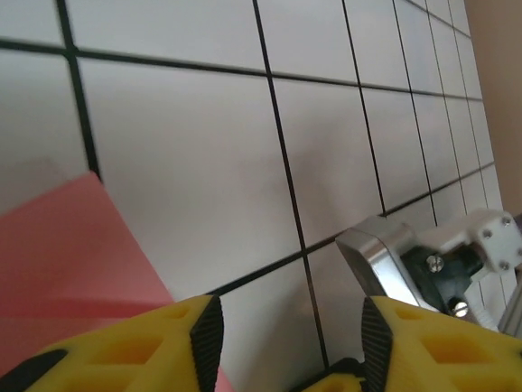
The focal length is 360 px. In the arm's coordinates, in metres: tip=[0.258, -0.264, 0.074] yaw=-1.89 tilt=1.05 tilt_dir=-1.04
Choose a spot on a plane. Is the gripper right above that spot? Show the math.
Plane: at (62, 252)
Going straight down, the gripper lands at: (164, 299)
Gap right in the picture ≈ -0.037 m
Gap up in the picture ≈ 0.016 m
Picture right, in the arm's axes = (cos(yaw), sin(yaw)) = (cos(-1.89), sin(-1.89)) = (-0.314, -0.949)
Picture up, in the arm's axes = (-sin(yaw), cos(yaw)) = (0.949, -0.314)
Move = gap right × picture right + gap up × picture up = -0.037 × (-0.314, -0.949) + 0.016 × (0.949, -0.314) = (0.027, 0.030) m
Goal = tip + move = (0.258, -0.264) + (0.027, 0.030) = (0.285, -0.234) m
Distance to move = √(0.027² + 0.030²) = 0.040 m
Lined up (within 0.02 m)? 0.040 ≥ 0.02, so no
